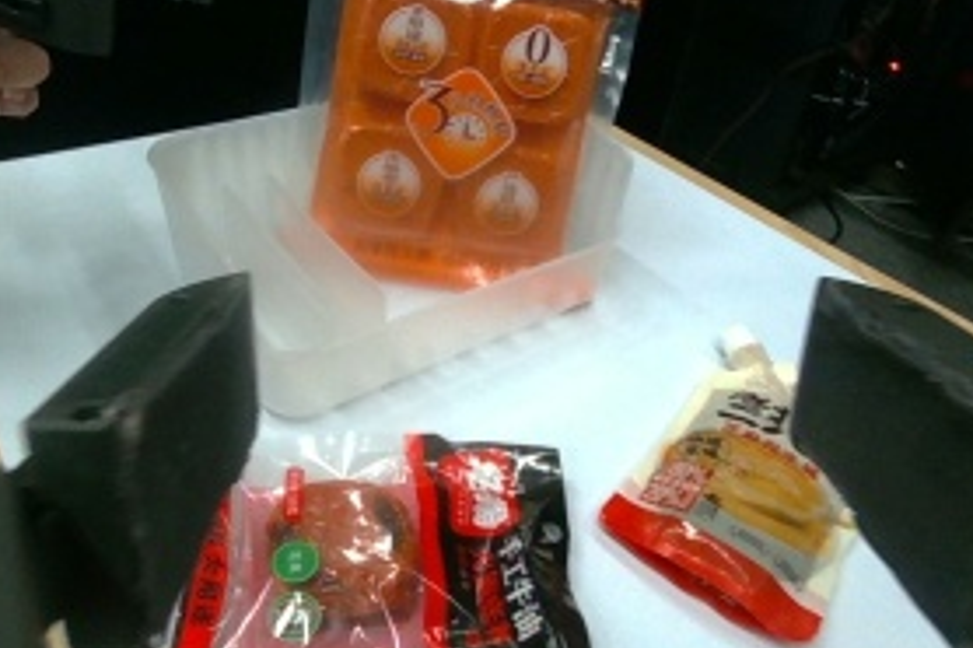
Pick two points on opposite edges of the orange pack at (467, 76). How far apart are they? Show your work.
Physical size ≈ 16.1 cm
Edge pixels: (334, 73), (617, 81)
Size in pixels = √((617 - 334)² + (81 - 73)²) = 283 px
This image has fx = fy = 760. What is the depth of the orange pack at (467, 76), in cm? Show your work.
Distance = focal length × physical size / size in pixels = 760 × 16.1 / 283 = 43.2 cm
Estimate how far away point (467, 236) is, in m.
0.445
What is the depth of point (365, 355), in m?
0.354
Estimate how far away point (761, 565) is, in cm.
30.1
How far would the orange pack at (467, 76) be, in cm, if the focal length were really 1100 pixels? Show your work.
Distance = focal length × physical size / size in pixels = 1100 × 16.1 / 283 = 62.6 cm
